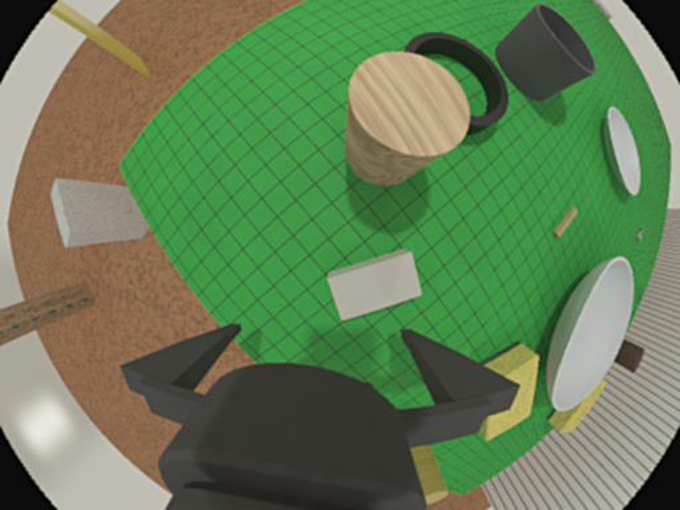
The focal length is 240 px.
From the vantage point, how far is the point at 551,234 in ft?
0.534

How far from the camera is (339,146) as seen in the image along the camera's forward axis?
0.155m

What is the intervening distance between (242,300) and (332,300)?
0.069 meters

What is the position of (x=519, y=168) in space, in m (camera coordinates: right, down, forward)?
(0.158, -0.076, 0.155)

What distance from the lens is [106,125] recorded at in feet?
3.081

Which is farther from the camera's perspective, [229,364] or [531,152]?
[229,364]

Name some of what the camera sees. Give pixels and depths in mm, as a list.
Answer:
- sponge (519, 371): 142 mm
- bowl (590, 332): 173 mm
- cylinder (401, 116): 82 mm
- block (375, 284): 148 mm

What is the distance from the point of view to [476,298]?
6.66 inches

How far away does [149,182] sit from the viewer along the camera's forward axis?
15.5 centimetres

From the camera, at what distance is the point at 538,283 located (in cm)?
16.9

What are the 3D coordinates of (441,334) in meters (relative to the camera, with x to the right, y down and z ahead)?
(0.083, 0.064, 0.173)

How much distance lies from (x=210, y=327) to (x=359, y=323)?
4.064ft

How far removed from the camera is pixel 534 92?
5.22 inches

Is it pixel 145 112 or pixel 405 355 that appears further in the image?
pixel 145 112

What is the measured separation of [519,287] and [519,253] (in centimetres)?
3.2

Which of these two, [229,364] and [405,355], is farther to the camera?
[229,364]

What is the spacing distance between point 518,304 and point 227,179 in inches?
10.57

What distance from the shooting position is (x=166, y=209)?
0.159 metres
